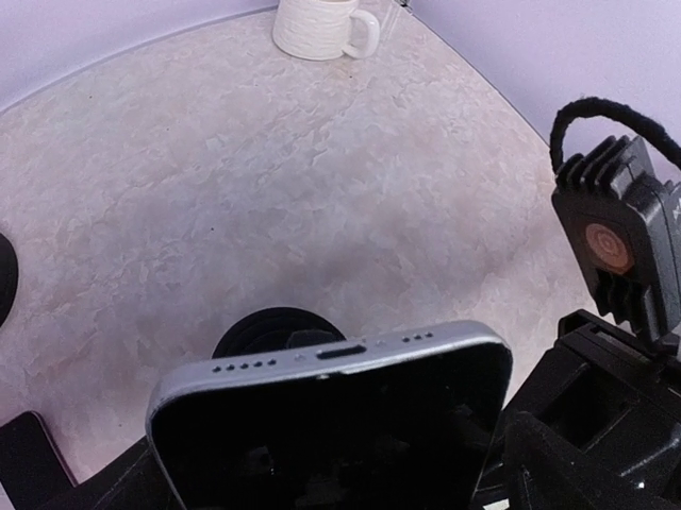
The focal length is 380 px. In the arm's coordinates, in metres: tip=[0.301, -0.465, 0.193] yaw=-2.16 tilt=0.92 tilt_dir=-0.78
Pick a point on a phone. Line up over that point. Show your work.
Phone: at (330, 414)
Spot straight below the gripper: (346, 441)
Gap right in the picture ≈ -0.012 m
Gap up in the picture ≈ 0.007 m
Picture right, in the arm's axes = (cos(yaw), sin(yaw)) = (cos(-2.16), sin(-2.16)) = (-0.556, -0.831)
Picture up, in the arm's axes = (-sin(yaw), cos(yaw)) = (0.831, -0.556)
Move = gap right × picture right + gap up × picture up = -0.012 × (-0.556, -0.831) + 0.007 × (0.831, -0.556) = (0.012, 0.006) m
Goal = tip + move = (0.301, -0.465) + (0.012, 0.006) = (0.313, -0.459) m
Length of the move = √(0.012² + 0.006²) = 0.013 m
Lined up before the move (within 0.02 m)? 0.013 < 0.02, so yes
